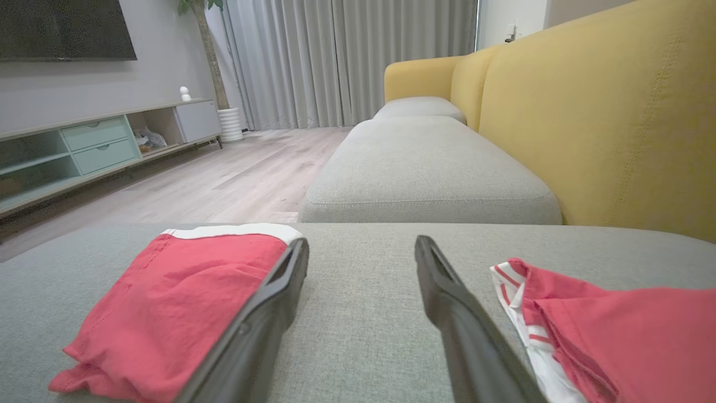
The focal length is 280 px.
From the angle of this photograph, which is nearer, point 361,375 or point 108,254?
point 361,375

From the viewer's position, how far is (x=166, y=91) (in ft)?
8.368

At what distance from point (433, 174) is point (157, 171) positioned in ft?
8.198

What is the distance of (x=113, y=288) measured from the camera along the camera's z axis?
23.2 centimetres

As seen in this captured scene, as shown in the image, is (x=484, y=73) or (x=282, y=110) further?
(x=282, y=110)

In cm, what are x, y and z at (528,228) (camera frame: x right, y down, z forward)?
(23.2, 0.6, 37.3)

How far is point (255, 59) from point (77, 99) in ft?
6.854

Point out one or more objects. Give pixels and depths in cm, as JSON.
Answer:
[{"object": "long sofa", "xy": [430, 185], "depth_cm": 57.7}, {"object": "white ribbed pot", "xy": [230, 123], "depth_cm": 306.3}, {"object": "pale wood-plank floor", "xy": [224, 178], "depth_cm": 192.3}, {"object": "dark flat television", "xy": [61, 28], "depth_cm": 165.7}, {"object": "low media cabinet", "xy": [100, 140], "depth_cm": 172.8}]

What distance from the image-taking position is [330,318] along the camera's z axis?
0.230 m

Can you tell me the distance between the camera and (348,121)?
11.783ft

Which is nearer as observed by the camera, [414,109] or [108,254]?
[108,254]

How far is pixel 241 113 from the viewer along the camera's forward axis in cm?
371.6

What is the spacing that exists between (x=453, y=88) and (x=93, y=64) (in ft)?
9.078

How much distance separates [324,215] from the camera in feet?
1.911

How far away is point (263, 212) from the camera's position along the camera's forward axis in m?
1.363

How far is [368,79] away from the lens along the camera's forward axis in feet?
10.918

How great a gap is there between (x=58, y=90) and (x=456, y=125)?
2.544m

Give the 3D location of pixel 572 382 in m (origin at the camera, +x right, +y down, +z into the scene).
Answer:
(0.122, 0.091, 0.152)
